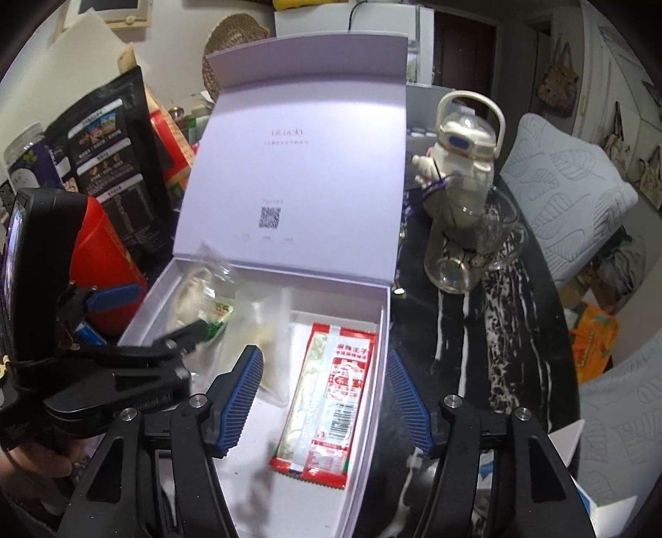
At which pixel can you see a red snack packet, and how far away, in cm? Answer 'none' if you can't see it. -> column 331, row 397, 18.8 cm
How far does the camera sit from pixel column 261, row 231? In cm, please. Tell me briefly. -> The depth is 21.7 cm.
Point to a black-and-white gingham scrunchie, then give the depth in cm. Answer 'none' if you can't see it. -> none
